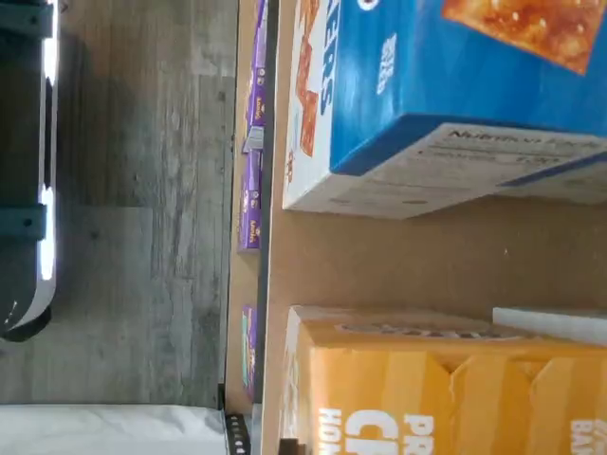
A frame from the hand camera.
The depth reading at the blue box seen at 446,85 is 12.3 cm.
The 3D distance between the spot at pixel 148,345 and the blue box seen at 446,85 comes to 97.0 cm.
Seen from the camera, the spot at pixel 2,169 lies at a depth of 67.6 cm.
